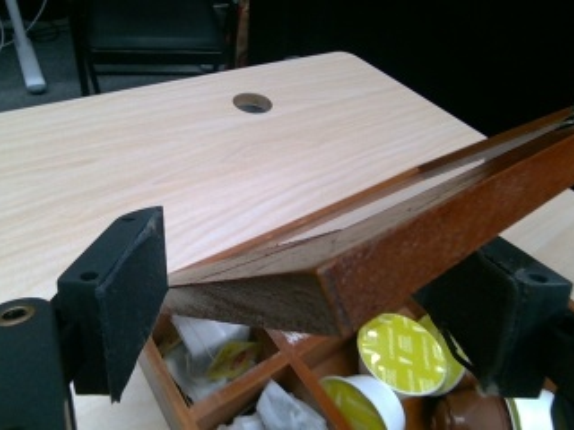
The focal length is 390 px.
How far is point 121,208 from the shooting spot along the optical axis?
32.5 centimetres

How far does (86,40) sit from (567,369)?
1.164 metres

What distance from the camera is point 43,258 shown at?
27.6cm

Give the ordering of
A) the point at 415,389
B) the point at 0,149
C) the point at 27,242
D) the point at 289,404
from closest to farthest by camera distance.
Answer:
the point at 289,404
the point at 415,389
the point at 27,242
the point at 0,149

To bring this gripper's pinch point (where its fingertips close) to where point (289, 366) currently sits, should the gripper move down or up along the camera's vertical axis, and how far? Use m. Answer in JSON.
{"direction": "down", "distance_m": 0.073}

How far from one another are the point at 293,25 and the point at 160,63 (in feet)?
2.475

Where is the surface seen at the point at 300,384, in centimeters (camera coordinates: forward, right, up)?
(20.2, 0.7, -8.8)

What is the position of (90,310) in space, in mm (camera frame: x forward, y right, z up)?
(65, -34, -17)

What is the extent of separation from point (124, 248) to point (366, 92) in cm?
53.8

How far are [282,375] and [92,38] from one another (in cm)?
106.1

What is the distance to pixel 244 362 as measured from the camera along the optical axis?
8.72 inches

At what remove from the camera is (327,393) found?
0.208m

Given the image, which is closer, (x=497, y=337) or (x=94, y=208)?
(x=497, y=337)

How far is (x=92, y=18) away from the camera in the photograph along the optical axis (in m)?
1.031

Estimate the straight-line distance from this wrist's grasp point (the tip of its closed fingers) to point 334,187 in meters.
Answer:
0.291

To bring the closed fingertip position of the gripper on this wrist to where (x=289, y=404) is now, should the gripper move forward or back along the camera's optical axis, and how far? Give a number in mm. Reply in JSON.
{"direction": "forward", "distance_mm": 86}

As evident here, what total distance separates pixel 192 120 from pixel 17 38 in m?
1.559

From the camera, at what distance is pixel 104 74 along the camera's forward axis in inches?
55.69

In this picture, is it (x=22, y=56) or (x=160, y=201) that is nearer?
(x=160, y=201)

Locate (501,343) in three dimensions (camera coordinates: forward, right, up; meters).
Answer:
(0.073, 0.039, -0.023)

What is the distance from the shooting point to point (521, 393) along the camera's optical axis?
75 millimetres

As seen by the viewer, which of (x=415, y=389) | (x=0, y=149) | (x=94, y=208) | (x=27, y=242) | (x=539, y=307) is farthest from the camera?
(x=0, y=149)

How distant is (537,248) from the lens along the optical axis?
1.285 ft

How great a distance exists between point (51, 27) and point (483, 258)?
2261 mm

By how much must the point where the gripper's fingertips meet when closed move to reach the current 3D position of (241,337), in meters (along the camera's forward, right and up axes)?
(0.104, -0.028, -0.062)

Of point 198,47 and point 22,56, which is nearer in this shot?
point 198,47

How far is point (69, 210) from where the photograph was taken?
1.022 feet
